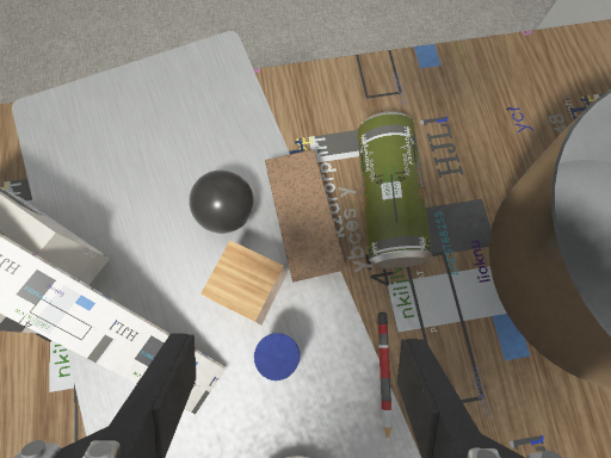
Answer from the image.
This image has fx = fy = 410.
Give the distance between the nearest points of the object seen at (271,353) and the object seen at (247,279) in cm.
1.4 centimetres
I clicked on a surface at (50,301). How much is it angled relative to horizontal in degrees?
31°
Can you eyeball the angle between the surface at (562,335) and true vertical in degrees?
5°
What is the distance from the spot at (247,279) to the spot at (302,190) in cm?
9.6 centimetres
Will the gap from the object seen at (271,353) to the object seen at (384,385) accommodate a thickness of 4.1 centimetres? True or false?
true
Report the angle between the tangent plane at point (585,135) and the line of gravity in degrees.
6°
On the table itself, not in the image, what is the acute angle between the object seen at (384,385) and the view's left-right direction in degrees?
90°
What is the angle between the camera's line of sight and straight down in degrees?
17°
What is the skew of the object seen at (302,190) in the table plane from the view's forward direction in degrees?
13°
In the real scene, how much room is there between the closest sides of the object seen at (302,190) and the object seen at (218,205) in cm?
1.7 centimetres
